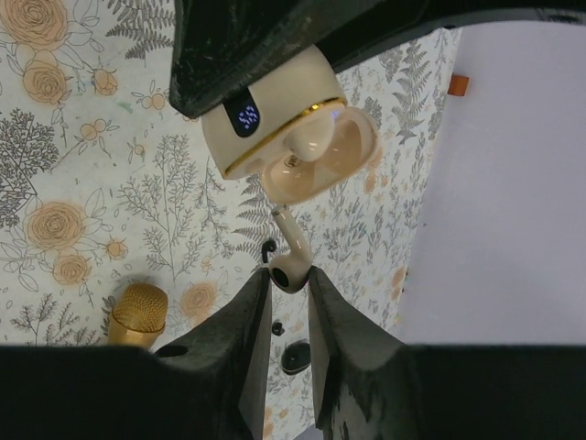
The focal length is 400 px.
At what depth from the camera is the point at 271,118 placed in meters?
0.119

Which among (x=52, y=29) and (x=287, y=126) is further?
(x=52, y=29)

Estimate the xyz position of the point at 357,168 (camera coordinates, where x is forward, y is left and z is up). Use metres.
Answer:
(0.137, -0.022, 0.018)

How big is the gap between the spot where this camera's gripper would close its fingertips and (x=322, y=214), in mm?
389

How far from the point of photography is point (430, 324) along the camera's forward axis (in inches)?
31.61

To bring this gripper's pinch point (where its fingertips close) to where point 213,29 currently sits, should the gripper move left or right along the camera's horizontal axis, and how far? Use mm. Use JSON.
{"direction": "left", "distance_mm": 22}

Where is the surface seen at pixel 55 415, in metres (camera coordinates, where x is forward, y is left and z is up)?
(0.029, 0.018, -0.015)

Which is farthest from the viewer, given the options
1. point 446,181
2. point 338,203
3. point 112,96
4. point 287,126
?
point 446,181

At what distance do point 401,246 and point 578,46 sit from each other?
0.391 m

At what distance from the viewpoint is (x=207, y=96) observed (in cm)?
12.4

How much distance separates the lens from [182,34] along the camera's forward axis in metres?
0.122

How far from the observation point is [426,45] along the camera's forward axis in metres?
0.567

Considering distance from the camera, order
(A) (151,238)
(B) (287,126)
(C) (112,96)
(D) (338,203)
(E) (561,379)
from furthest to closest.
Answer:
(D) (338,203), (A) (151,238), (C) (112,96), (B) (287,126), (E) (561,379)

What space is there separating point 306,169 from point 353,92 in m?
0.380

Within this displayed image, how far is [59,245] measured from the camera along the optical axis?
1.023 feet

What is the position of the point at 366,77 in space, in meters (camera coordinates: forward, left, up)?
(0.500, -0.093, 0.179)

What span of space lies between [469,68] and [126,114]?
560 millimetres

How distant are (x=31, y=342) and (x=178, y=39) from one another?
312mm

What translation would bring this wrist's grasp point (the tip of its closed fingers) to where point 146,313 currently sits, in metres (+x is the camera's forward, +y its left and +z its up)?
(0.189, 0.125, -0.060)

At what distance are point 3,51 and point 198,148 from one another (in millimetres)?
159

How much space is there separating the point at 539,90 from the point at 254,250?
0.480 metres

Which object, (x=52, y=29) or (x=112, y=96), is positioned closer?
(x=52, y=29)

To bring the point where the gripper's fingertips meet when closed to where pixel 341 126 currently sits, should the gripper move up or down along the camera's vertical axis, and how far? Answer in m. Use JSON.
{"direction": "up", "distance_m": 0.051}

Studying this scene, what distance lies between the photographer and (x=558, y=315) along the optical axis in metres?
0.622

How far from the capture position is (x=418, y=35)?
0.124 metres

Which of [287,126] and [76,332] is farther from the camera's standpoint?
[76,332]

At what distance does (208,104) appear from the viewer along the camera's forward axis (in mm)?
128
